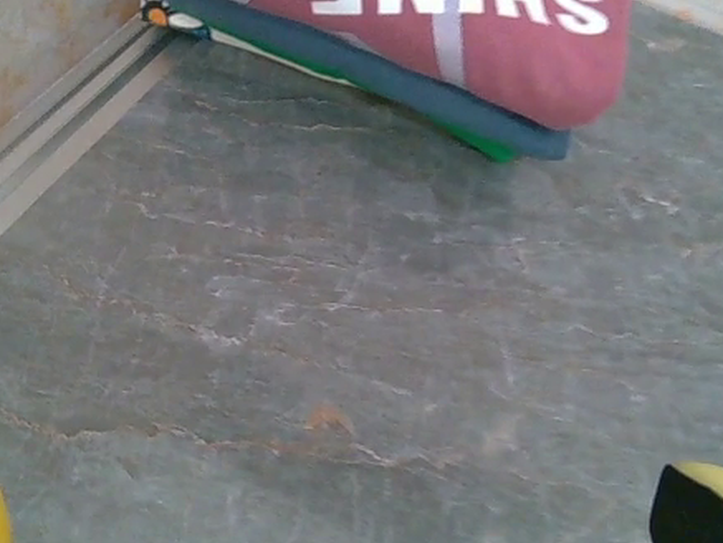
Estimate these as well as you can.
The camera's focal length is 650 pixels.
The camera is separated from the spot at (684, 379) by 32 centimetres.
The photo places the spot at (205, 480) at a depth of 25 centimetres.
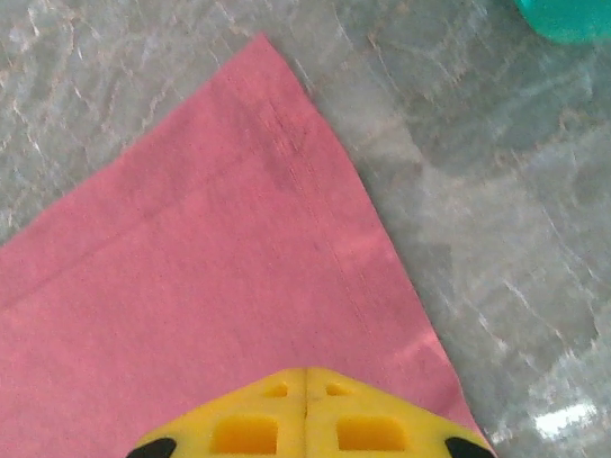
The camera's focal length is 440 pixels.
The camera is separated from the spot at (97, 128) by 17 centimetres.
The photo places the spot at (93, 302) at a depth of 17 centimetres.
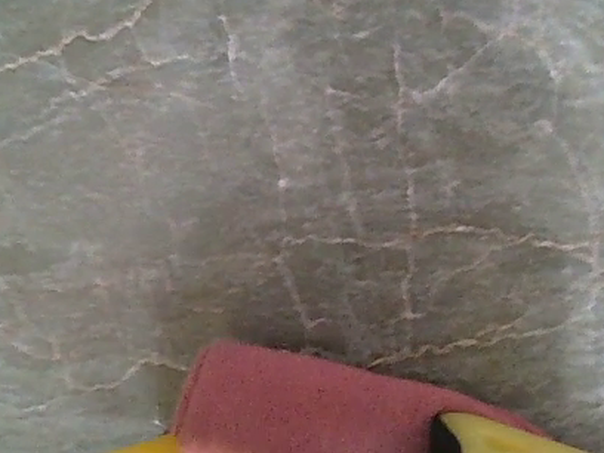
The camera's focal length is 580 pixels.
The camera is separated from the spot at (545, 202) by 8 centimetres.
The photo places the spot at (496, 321) at a depth of 9 centimetres.
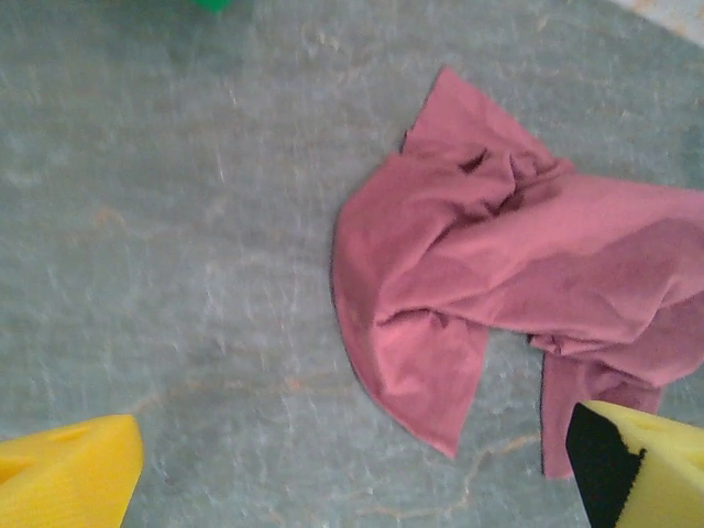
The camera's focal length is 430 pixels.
The camera is separated from the spot at (309, 174) by 36 centimetres.
The photo places the spot at (554, 362) at a depth of 38 centimetres.
